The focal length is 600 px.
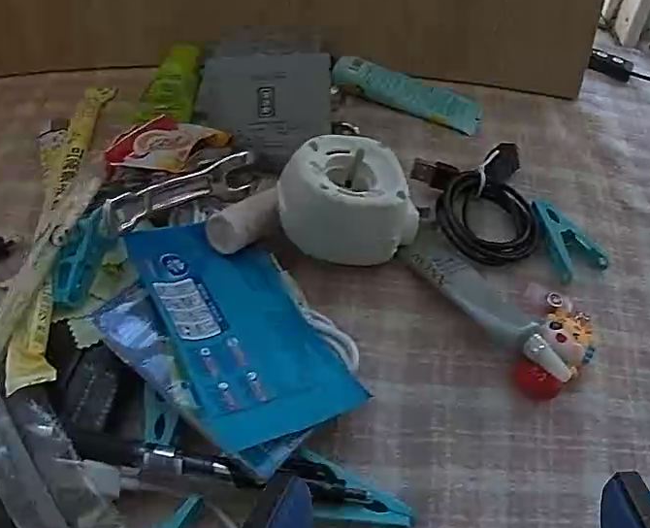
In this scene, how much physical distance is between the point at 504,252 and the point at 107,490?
0.221 metres

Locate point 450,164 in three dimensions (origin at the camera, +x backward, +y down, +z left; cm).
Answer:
(-35.5, -6.1, -7.5)

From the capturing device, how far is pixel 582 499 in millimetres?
224

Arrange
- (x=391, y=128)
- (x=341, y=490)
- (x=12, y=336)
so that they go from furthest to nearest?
(x=391, y=128)
(x=12, y=336)
(x=341, y=490)

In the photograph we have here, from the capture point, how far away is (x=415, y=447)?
243 millimetres

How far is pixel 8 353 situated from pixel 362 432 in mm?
163

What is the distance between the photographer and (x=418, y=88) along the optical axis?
1.274ft

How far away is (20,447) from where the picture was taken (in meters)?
0.218

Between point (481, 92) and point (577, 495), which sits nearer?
point (577, 495)

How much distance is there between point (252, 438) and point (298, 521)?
108 millimetres

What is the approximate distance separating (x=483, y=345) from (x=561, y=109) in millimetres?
216

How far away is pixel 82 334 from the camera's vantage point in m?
0.262

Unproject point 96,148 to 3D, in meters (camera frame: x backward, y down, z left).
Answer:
(-0.371, -0.077, 0.153)

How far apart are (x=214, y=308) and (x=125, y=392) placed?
0.057m

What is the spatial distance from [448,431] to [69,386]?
0.558ft

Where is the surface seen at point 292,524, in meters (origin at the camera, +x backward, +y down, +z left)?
(-0.104, 0.048, 0.008)

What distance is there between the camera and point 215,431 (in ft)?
0.689

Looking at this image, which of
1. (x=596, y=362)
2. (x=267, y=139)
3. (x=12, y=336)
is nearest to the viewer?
(x=12, y=336)

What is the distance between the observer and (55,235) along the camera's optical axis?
27.0cm

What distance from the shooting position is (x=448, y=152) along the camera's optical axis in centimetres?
36.2

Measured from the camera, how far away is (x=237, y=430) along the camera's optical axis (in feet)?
0.697

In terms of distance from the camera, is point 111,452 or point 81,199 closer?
point 111,452

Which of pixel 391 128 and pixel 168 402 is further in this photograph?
pixel 391 128
